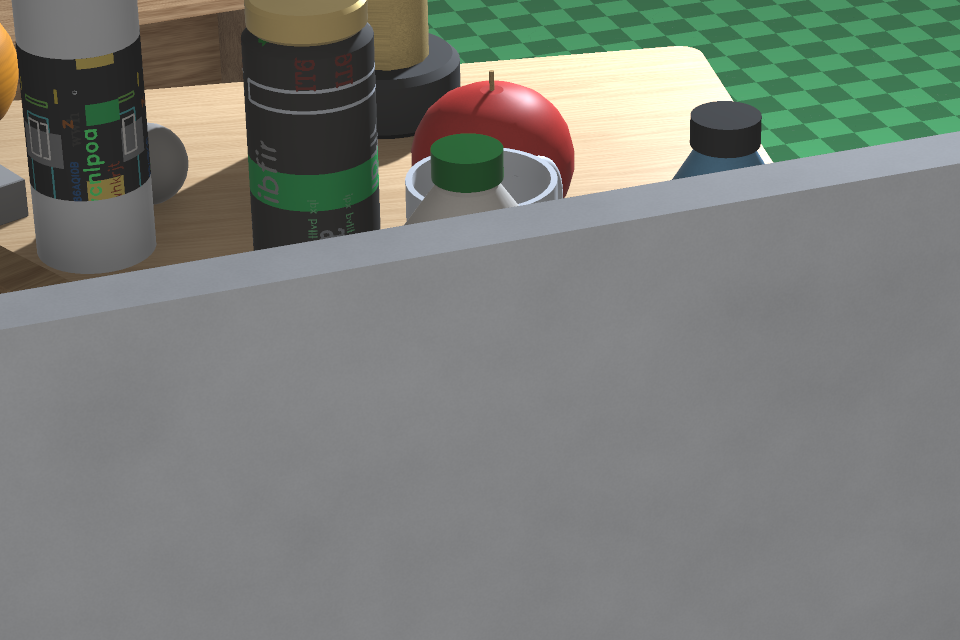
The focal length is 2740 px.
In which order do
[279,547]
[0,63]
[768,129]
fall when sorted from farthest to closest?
[768,129]
[0,63]
[279,547]

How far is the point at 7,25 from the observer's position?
243.0 centimetres

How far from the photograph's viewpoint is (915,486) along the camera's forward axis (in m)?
0.843

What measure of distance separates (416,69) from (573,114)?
94 mm

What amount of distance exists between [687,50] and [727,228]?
836 mm

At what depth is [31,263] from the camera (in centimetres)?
134.4

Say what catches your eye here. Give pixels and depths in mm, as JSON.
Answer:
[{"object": "jar", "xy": [310, 120], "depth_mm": 1266}]

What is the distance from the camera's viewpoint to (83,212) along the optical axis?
1.343 m

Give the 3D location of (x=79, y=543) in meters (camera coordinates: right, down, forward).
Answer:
(-0.110, 0.061, 0.749)

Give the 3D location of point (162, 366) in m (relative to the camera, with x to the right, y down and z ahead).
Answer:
(-0.085, 0.012, 0.734)

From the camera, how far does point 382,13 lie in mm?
1476

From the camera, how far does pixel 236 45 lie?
8.892 feet

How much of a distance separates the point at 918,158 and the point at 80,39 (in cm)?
60.1

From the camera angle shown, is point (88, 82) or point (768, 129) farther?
point (768, 129)

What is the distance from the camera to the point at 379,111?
148.4 centimetres

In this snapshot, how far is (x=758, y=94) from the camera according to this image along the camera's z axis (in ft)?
10.148

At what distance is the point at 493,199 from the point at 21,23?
0.305 meters
